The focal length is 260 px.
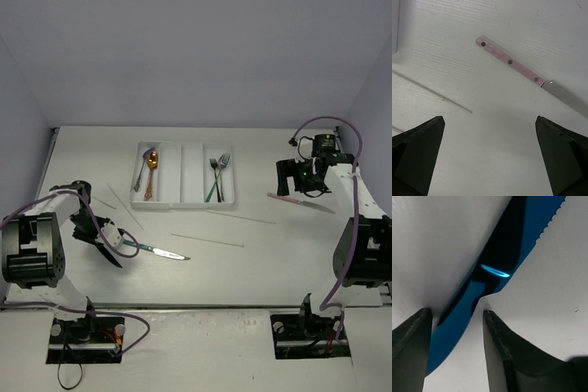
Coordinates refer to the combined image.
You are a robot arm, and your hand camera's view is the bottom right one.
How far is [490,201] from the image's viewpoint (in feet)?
0.341

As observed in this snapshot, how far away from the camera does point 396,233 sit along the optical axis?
112mm

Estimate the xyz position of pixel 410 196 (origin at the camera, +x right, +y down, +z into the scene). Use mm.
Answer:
(-32, -39, 101)

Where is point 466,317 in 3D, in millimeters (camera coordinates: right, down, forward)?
(-13, 13, 145)

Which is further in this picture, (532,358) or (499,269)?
(499,269)

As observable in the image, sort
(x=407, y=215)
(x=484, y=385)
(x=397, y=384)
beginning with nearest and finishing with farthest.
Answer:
(x=397, y=384) → (x=407, y=215) → (x=484, y=385)

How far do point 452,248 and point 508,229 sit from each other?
1.07 inches

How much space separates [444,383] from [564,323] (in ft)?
0.336

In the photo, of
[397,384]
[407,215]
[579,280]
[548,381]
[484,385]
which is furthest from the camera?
[484,385]

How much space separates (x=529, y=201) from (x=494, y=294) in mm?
52

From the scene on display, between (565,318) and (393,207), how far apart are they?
0.352ft

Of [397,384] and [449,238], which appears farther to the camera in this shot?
[449,238]

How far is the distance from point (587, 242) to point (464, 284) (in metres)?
0.060

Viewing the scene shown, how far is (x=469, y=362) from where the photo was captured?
0.180 meters

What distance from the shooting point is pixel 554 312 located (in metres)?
0.149

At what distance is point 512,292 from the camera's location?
0.137m

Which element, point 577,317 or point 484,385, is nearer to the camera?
point 577,317

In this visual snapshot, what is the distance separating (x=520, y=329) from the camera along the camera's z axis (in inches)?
6.20

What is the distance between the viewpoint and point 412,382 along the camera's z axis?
99 millimetres

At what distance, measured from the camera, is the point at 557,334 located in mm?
161

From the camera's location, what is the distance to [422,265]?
0.405 feet

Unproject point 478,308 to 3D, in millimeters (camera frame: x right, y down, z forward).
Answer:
(-7, 8, 145)

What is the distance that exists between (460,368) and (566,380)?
0.510ft
